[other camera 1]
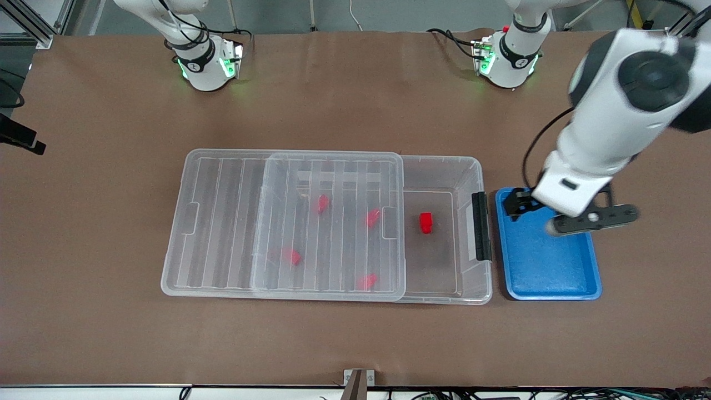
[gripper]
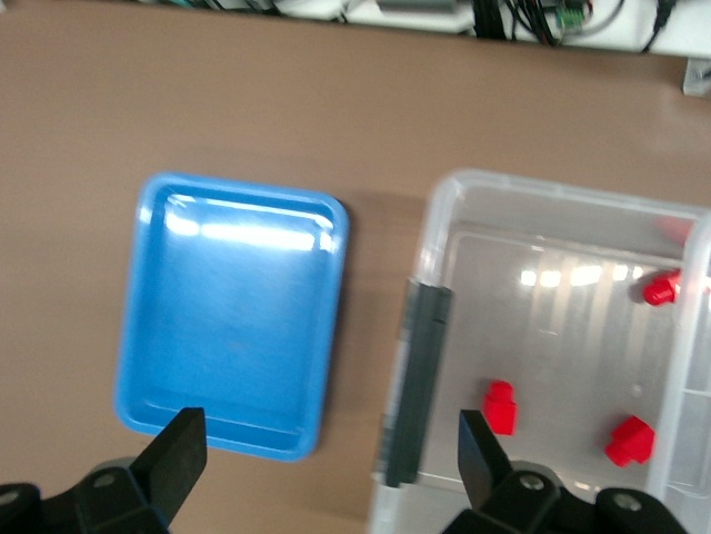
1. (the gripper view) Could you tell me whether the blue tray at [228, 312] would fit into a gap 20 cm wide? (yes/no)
no
